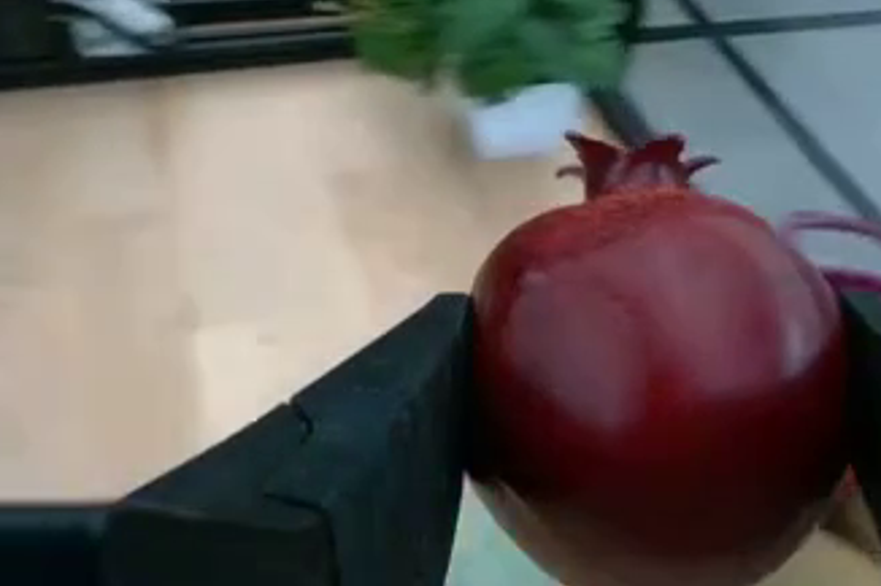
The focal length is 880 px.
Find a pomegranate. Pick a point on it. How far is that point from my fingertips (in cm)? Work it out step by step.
Where the fingertips would meet: at (650, 331), depth ≈ 10.9 cm
Pomegranate: at (658, 446), depth ≈ 8.6 cm
Ahead = object depth - fingertip depth = 8.6 - 10.9 = -2.3 cm
Right of the fingertips ≈ -0.1 cm
Down from the fingertips ≈ 0.8 cm
Distance = sqrt(ahead^2 + right^2 + down^2) = sqrt((-2.3)^2 + (-0.1)^2 + 0.8^2) = 2.4 cm
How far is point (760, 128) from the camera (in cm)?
215.5
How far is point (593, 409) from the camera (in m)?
0.088
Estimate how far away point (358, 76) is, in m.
0.626
